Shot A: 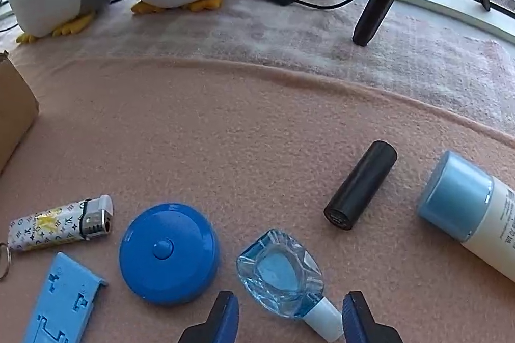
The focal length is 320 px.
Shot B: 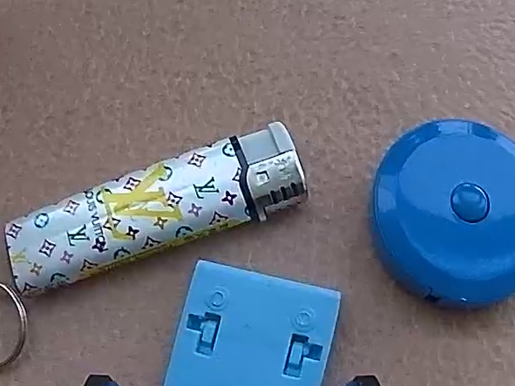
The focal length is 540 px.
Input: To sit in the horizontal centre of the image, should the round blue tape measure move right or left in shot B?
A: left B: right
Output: A: left
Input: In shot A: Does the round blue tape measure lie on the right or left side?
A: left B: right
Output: A: left
